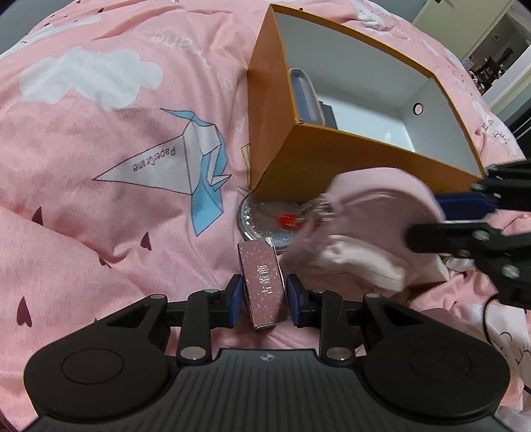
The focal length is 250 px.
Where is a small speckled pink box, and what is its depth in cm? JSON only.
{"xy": [264, 289], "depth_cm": 14.8}
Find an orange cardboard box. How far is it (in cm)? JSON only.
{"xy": [332, 163], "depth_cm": 19.2}
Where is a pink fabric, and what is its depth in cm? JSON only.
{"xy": [372, 226], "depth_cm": 13.1}
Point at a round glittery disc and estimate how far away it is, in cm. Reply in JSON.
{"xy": [265, 216], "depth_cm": 25.1}
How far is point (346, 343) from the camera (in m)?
0.06
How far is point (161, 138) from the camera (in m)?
0.18
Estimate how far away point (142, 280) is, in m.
0.16
